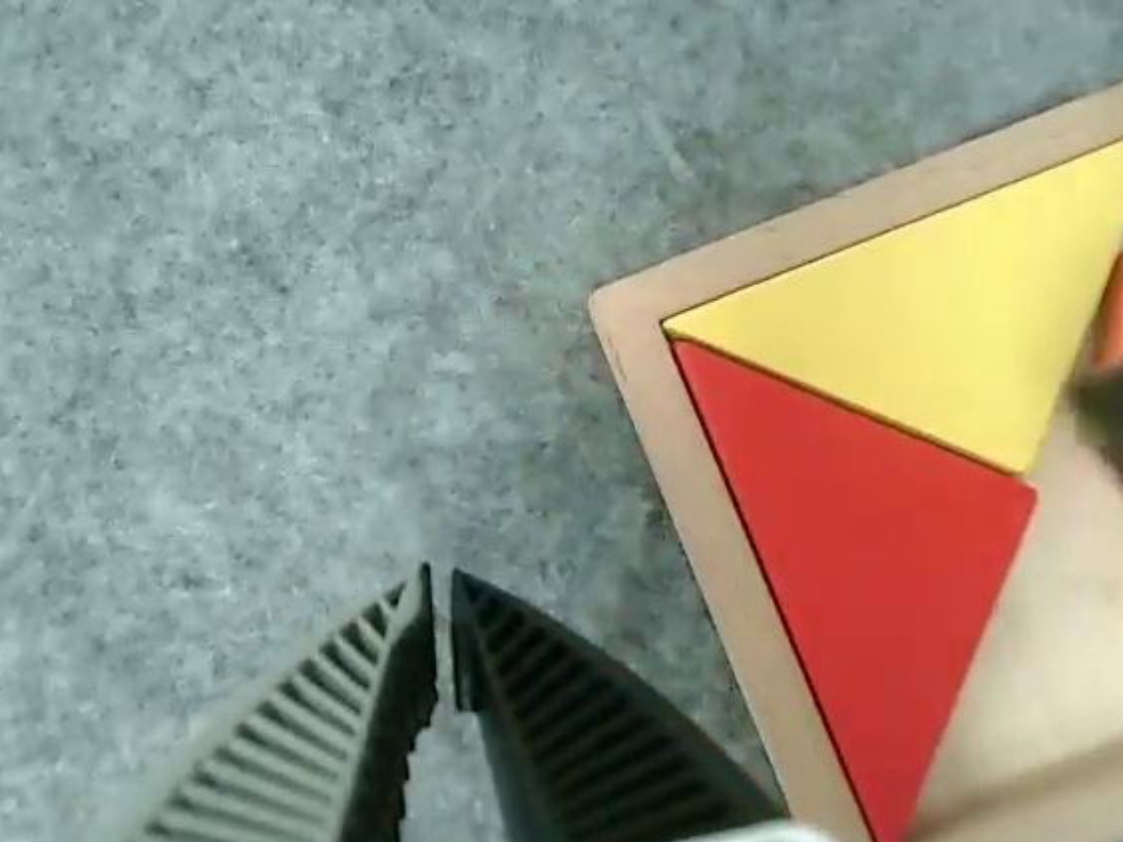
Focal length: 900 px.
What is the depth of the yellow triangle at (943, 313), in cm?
16.2
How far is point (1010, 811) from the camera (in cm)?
15.4
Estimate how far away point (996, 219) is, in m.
0.165
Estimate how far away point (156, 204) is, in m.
0.180
